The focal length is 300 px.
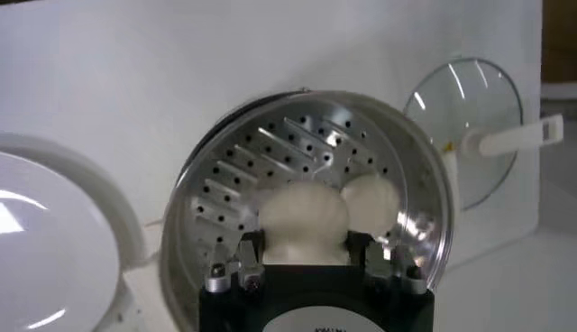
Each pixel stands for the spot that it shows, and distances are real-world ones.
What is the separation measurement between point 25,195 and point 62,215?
0.161 feet

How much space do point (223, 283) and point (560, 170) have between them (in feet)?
3.71

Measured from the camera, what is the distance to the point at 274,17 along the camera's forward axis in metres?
0.43

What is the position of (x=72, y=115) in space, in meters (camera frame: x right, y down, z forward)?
(-0.294, -0.070, 0.392)

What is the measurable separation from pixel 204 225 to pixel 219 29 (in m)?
0.28

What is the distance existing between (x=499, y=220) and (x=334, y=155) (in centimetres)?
52.0

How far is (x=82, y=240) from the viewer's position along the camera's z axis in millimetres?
416

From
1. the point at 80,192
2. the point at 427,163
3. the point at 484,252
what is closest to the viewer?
the point at 427,163

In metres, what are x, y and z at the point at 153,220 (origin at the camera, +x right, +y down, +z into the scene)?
(-0.211, 0.081, 0.449)

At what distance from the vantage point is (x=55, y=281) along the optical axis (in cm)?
42.6

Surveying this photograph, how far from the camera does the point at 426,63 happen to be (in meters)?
0.52

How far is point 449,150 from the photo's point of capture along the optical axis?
558 mm

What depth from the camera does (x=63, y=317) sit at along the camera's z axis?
0.44 m

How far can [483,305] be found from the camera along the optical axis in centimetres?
52.6

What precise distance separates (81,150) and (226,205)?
9.50 inches

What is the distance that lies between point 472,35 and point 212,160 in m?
0.52

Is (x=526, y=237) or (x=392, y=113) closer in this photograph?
(x=392, y=113)

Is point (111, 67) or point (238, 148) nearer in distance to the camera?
point (238, 148)

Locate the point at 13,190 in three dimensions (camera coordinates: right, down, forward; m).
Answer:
(-0.365, 0.031, 0.383)

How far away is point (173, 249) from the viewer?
29.3 centimetres

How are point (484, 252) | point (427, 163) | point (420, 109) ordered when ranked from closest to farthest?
point (427, 163) < point (420, 109) < point (484, 252)

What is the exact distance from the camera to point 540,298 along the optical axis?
1.678 ft

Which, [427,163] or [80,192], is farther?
[80,192]
